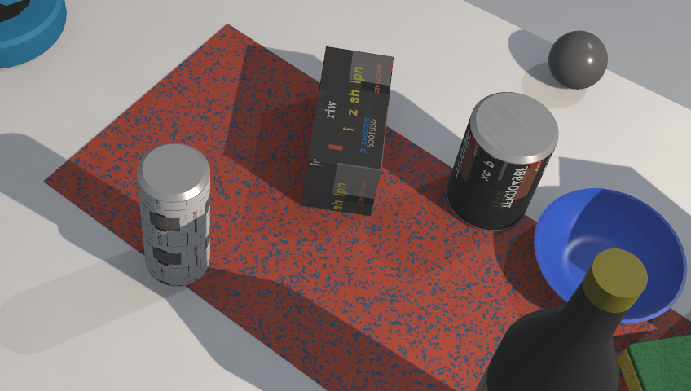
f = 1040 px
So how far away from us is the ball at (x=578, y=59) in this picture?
The ball at (x=578, y=59) appears at a camera distance of 38.7 inches.
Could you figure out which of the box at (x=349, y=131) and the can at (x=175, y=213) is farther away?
Of the box at (x=349, y=131) and the can at (x=175, y=213), the more remote from the camera is the box.
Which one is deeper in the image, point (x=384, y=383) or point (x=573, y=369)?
In terms of distance to the camera, between point (x=573, y=369) and point (x=384, y=383) the larger belongs to point (x=384, y=383).
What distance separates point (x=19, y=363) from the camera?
The camera depth at point (x=19, y=363) is 31.7 inches.
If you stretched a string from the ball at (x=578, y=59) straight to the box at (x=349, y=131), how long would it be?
The distance from the ball at (x=578, y=59) to the box at (x=349, y=131) is 10.0 inches.
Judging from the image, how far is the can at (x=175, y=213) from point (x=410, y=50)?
The actual distance between the can at (x=175, y=213) and point (x=410, y=50) is close to 14.4 inches.
